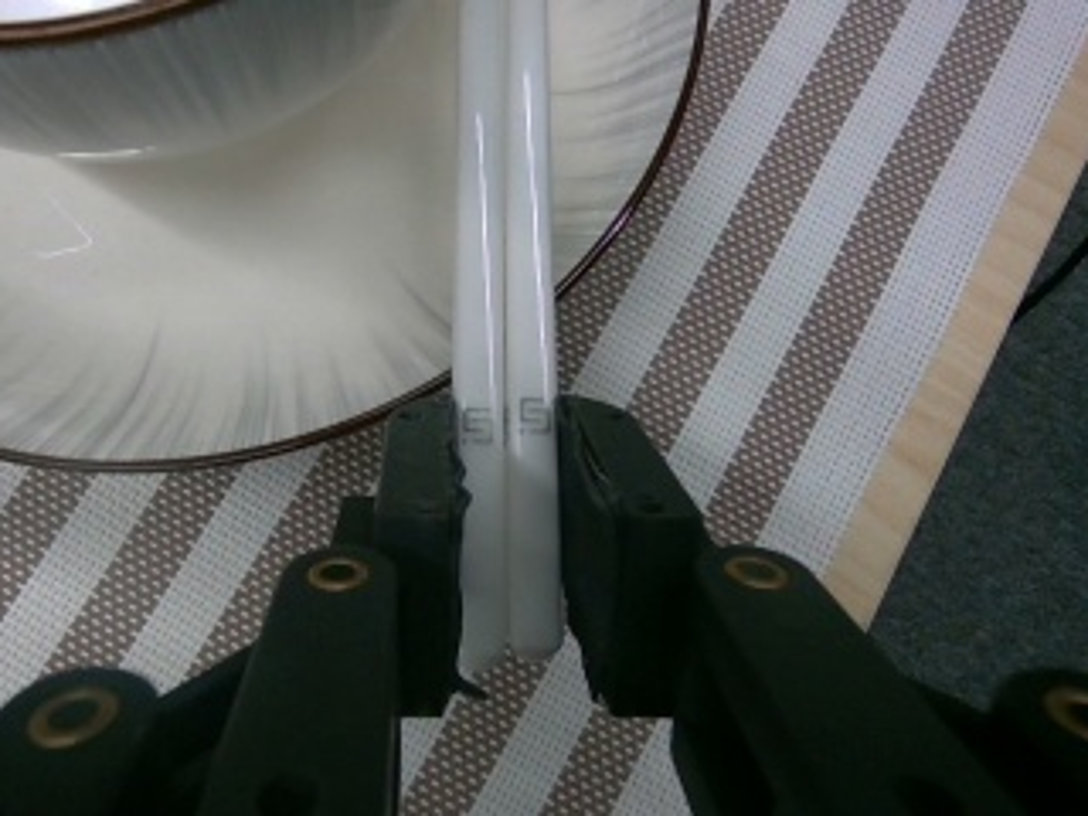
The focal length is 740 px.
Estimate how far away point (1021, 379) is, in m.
0.796
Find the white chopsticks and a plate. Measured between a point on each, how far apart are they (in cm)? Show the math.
White chopsticks: pixel (504, 222), depth ≈ 9.3 cm
Plate: pixel (236, 324), depth ≈ 13.3 cm
Gap in the image plane ≈ 4.6 cm
Depth gap = 13.3 - 9.3 = 4.0 cm
Total distance = √(gap in the image plane² + depth gap²) = √(4.6² + 4.0²) = 6.1 cm
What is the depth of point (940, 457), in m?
0.144
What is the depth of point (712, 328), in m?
0.146
